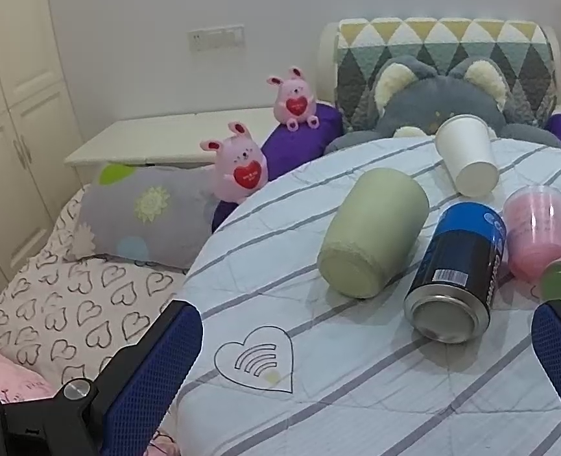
1. Please compute the straight-line distance between the pale green cup located at (x=373, y=239) and the white paper cup located at (x=467, y=154). Measure in centimeters.
18.1 centimetres
2. Please determine how far apart the blue can located at (x=459, y=271) and the round table located at (x=373, y=410) are. Measure in centimeters.
Around 11.2 centimetres.
3. Please determine how far apart the grey plush cushion located at (x=441, y=92) and the pink plastic cup located at (x=536, y=231) are. Measure in centimeters.
~73.6 centimetres
4. Tell me the distance from the viewpoint to the surface at (x=53, y=7). Measure in centimeters.
The surface at (x=53, y=7) sits about 146.9 centimetres away.
